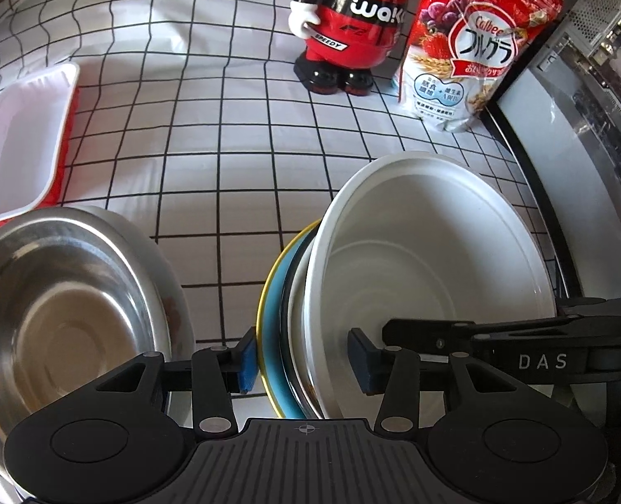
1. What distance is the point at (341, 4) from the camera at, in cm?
21.3 centimeters
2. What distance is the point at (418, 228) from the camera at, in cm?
15.9 centimeters
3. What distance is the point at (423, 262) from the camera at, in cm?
17.3 centimeters
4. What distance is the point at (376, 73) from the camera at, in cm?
36.2 centimeters
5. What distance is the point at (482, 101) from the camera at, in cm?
30.7 centimeters
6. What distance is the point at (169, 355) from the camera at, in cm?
13.5 centimeters
